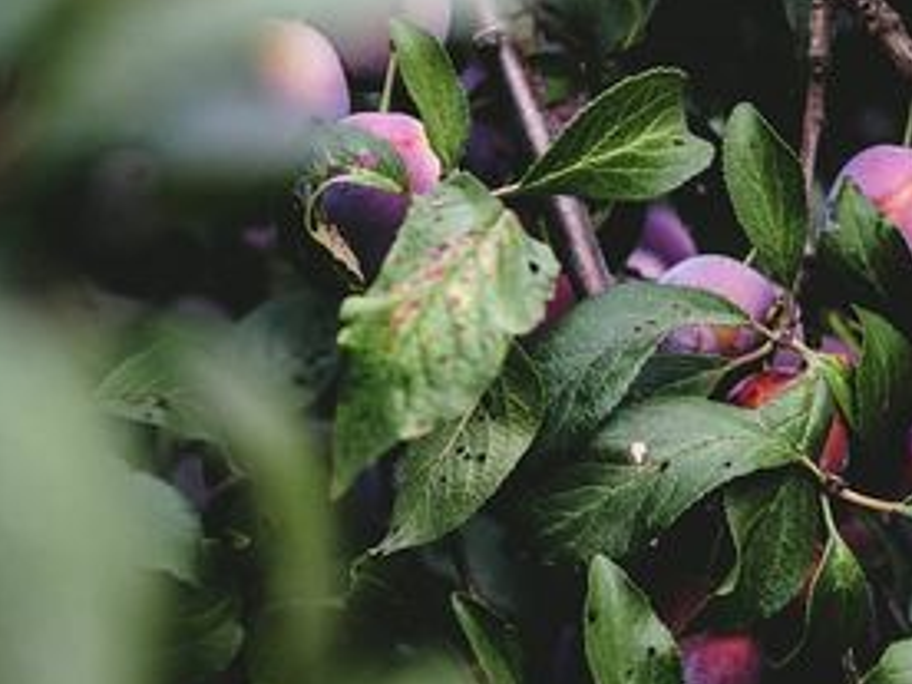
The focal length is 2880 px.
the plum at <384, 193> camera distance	25 in.
